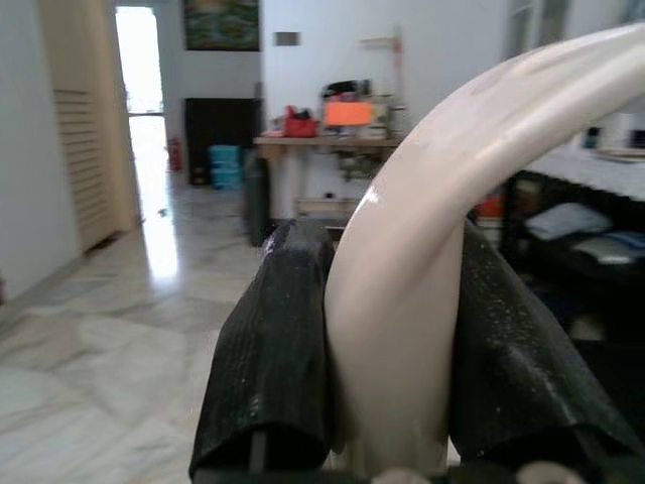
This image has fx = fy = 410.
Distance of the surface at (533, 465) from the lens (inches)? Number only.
3.3
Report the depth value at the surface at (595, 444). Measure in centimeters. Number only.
7.8
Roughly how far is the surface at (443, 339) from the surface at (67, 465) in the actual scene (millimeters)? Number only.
1151
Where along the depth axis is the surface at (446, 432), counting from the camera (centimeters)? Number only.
6.5
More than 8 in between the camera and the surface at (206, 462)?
no
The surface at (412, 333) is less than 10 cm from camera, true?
yes
